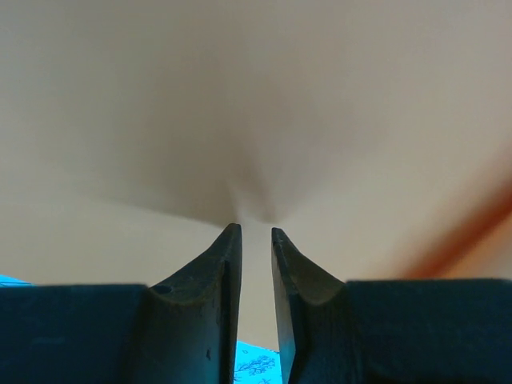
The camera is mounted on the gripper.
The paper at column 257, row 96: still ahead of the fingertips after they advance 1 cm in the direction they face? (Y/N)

Y

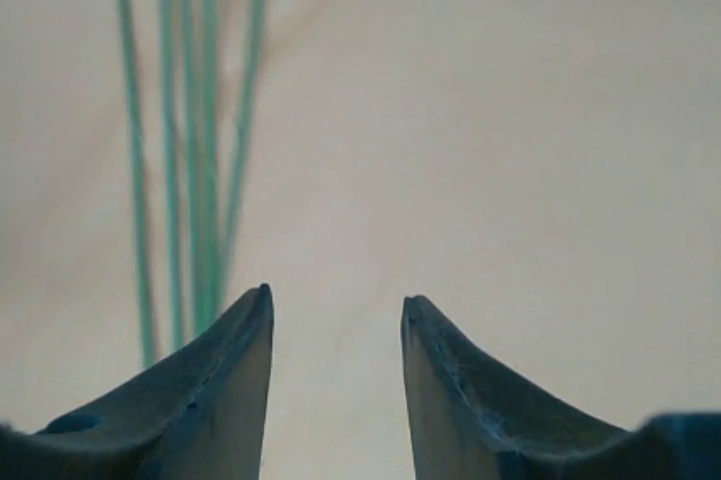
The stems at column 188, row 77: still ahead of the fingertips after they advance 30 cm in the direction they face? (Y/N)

N

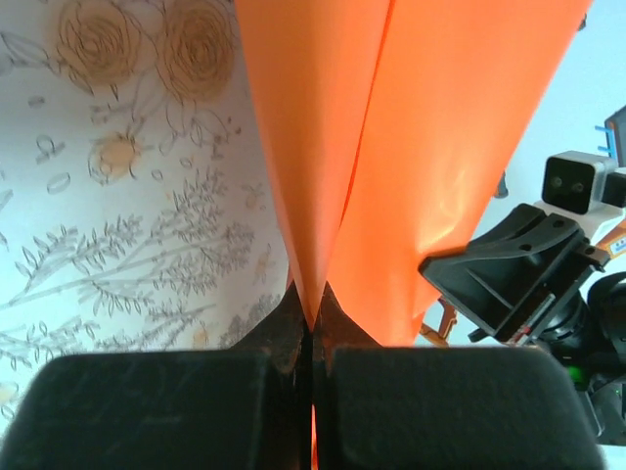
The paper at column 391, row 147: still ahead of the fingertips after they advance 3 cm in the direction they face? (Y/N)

Y

